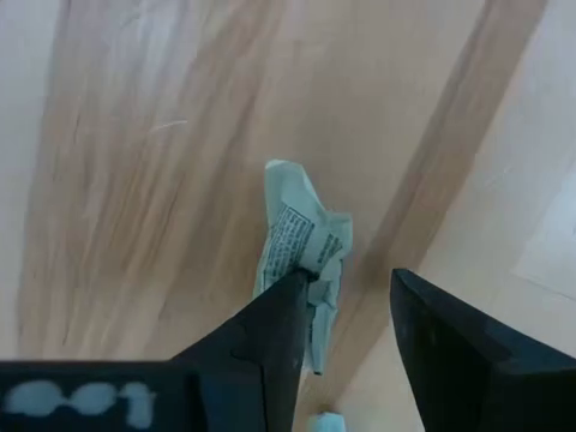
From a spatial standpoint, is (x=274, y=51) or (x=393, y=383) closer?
(x=274, y=51)

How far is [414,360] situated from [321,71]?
7.2 centimetres

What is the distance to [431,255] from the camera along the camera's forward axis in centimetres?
10.9

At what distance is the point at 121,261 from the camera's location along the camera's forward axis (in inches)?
4.27

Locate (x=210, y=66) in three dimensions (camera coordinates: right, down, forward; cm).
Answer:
(-1.8, -3.6, 9.5)

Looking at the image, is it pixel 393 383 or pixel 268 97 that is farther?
pixel 393 383

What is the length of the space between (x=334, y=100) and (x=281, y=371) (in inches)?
2.54

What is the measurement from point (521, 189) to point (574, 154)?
0.017 m

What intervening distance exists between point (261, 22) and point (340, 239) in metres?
0.057

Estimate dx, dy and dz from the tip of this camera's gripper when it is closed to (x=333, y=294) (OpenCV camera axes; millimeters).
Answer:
(-5, 2, 0)

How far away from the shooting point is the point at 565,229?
0.108m

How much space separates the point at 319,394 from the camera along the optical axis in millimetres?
122

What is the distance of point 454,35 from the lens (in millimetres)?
93

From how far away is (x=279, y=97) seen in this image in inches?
3.83

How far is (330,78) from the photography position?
3.78 inches

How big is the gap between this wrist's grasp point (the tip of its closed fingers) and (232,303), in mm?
34

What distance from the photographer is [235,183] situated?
0.103 meters

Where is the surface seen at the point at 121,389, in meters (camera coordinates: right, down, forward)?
(-0.015, 0.016, 0.036)

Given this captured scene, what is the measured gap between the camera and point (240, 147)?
0.100 metres

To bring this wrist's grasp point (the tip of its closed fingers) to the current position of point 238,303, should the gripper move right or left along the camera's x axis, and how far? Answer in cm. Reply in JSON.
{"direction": "left", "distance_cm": 3.2}

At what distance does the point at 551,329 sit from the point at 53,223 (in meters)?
0.149

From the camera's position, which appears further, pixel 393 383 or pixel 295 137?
pixel 393 383

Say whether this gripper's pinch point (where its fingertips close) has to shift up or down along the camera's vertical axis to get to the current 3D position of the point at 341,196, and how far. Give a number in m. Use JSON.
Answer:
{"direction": "up", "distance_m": 0.026}

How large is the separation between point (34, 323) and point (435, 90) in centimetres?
12.6

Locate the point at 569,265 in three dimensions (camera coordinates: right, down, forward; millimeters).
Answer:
(85, 15, 111)
